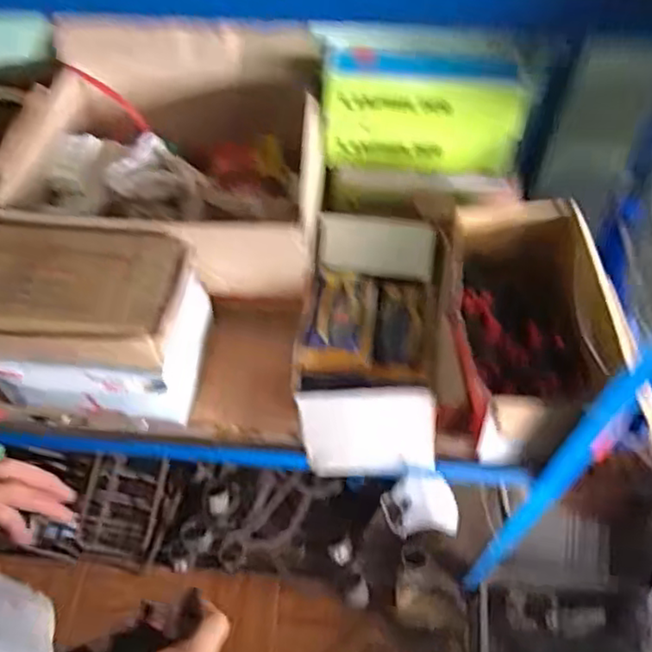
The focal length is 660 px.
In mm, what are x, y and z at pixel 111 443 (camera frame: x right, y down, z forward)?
(-238, 131, 747)

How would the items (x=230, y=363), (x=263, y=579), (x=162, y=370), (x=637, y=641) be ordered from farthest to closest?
(x=263, y=579) → (x=637, y=641) → (x=230, y=363) → (x=162, y=370)

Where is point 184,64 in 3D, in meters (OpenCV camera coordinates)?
(-0.188, -0.351, 0.895)

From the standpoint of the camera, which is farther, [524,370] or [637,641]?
[637,641]

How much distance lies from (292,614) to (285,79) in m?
1.00

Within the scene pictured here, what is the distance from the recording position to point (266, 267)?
774 millimetres

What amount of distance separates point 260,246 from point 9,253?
10.15 inches

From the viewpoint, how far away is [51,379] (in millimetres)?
701

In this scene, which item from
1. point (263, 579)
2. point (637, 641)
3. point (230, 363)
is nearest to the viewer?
point (230, 363)

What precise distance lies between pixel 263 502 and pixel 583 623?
588mm

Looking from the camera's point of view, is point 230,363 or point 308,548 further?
point 308,548

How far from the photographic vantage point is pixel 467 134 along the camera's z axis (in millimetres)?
837

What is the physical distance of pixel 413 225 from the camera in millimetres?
831

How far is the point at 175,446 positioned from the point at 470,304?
36.9cm

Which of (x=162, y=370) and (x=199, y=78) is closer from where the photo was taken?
(x=162, y=370)

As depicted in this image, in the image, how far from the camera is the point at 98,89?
35.57 inches

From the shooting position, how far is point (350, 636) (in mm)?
1269

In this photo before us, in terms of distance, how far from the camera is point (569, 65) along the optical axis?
729mm

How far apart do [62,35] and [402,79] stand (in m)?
0.49

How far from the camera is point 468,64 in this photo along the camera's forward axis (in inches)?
31.16

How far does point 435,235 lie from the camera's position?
0.82 m

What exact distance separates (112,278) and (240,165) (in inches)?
12.55

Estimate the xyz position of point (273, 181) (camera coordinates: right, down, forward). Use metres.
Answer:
(-0.071, -0.197, 0.903)
